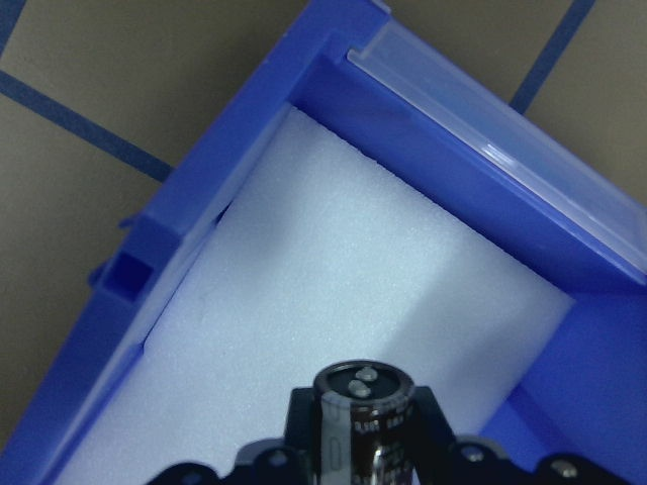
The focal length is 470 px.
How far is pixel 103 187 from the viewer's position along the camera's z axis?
0.799 ft

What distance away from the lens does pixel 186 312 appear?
25.1 cm

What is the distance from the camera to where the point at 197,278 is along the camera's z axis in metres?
0.247

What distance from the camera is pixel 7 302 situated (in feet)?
0.830

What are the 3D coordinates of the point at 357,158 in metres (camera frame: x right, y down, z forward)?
(0.014, -0.042, 0.242)

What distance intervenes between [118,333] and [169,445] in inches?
6.56

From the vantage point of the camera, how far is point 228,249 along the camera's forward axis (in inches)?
9.67

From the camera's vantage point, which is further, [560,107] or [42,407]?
[560,107]

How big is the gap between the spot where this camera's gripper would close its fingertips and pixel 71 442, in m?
0.104

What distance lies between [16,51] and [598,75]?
298 mm

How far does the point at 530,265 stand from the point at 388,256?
0.082 meters

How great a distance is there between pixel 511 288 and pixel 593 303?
0.042 meters

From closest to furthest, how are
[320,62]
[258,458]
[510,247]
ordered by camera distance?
[258,458]
[320,62]
[510,247]

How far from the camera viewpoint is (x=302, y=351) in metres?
0.260

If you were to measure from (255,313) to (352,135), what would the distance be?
108 millimetres

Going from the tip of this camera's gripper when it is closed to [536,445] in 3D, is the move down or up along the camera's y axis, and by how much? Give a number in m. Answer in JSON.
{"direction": "down", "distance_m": 0.049}

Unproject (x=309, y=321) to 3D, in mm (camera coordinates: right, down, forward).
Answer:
(-11, 45, 257)

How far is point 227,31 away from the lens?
23.1cm

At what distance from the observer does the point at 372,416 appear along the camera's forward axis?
0.390 feet

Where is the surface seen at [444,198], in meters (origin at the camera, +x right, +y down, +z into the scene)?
(0.059, -0.021, 0.239)

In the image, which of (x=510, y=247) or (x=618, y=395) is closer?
(x=618, y=395)

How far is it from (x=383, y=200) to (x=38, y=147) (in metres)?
0.179

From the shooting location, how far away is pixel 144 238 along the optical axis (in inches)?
5.11

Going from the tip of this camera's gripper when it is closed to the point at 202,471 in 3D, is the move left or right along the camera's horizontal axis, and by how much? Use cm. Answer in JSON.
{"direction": "left", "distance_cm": 3.9}

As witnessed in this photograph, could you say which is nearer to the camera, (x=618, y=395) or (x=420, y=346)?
(x=618, y=395)

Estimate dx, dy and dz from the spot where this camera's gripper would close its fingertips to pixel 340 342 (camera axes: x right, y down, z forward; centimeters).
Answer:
(-0.5, -0.3, 10.1)

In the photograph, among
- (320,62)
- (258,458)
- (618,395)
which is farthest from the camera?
(618,395)
